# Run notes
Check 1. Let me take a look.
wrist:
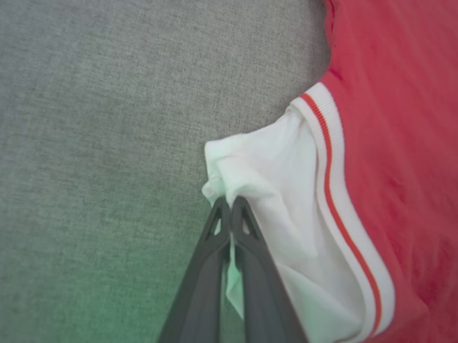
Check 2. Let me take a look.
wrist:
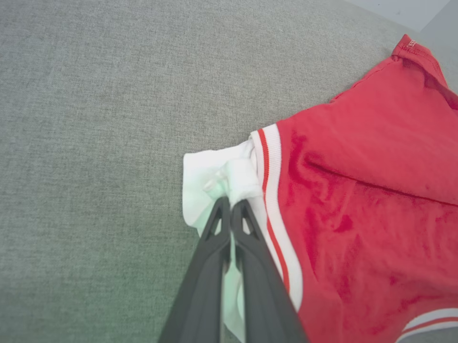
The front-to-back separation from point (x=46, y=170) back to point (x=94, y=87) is 0.9 inches.
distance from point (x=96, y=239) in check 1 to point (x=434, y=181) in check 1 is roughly 7.3 inches
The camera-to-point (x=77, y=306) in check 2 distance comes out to 4.6 inches.
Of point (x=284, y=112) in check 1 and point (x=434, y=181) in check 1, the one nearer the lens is point (x=284, y=112) in check 1.
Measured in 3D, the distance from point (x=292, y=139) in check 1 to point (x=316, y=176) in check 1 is 0.8 inches.
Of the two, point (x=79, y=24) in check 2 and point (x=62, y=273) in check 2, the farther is point (x=79, y=24) in check 2.
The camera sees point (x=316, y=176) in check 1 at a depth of 4.3 inches.
